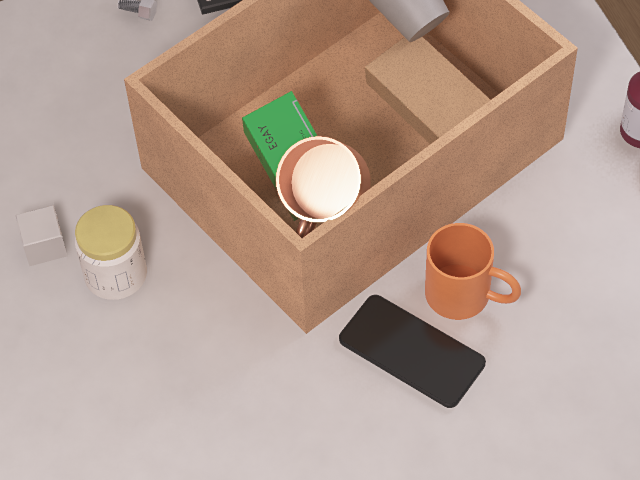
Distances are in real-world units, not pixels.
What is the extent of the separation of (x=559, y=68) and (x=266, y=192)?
0.37 metres

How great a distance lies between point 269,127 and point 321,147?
2.71 inches

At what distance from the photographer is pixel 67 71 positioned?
2.11m

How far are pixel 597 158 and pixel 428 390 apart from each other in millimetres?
372

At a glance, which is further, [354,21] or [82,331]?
[354,21]

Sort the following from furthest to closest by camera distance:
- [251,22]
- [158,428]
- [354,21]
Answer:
[354,21] > [251,22] > [158,428]

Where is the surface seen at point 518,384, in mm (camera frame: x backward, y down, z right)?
(-1856, 156, 215)

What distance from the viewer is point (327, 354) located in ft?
6.18

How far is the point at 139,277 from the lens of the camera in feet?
6.28

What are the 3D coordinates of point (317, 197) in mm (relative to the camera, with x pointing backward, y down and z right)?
(-1851, -46, -3)

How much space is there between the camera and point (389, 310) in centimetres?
190.1

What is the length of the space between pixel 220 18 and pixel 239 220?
240mm

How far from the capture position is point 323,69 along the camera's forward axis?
209.4 centimetres

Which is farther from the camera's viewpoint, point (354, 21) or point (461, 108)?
point (354, 21)

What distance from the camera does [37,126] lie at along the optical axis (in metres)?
2.06

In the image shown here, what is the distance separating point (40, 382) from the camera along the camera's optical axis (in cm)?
187.3

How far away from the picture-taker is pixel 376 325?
1.89 m

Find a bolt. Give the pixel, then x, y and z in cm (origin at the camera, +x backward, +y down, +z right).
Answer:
(140, 8), at (-212.9, -28.7, -22.3)

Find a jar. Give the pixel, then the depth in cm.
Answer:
[110,252], 184.8 cm
